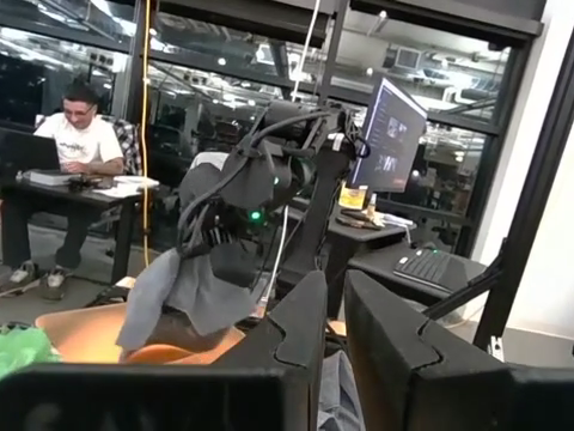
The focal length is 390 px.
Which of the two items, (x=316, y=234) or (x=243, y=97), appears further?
(x=243, y=97)

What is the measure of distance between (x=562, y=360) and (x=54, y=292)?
373.8 centimetres

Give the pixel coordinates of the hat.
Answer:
[207, 281]

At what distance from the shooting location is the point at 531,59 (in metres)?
3.09

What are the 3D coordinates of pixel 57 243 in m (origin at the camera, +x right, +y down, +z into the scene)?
(-1.761, 0.217, 3.025)

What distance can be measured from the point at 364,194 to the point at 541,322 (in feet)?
8.36

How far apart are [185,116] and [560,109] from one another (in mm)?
3371

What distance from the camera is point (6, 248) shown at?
2.56 m

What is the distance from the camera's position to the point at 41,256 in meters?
2.76

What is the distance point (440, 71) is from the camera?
337.2cm

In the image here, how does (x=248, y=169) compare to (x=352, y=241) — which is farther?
(x=352, y=241)

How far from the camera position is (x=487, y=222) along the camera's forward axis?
3.27 meters

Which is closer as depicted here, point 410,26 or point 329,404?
point 329,404

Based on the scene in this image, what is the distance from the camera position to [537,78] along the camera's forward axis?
2993 millimetres

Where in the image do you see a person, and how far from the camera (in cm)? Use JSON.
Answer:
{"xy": [71, 144], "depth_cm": 261.4}

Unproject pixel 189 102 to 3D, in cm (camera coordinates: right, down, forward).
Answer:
(-89.1, -103.8, 359.7)

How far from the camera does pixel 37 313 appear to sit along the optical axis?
2264 mm

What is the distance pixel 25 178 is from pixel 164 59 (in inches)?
79.10

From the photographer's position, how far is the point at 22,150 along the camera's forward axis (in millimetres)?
2102
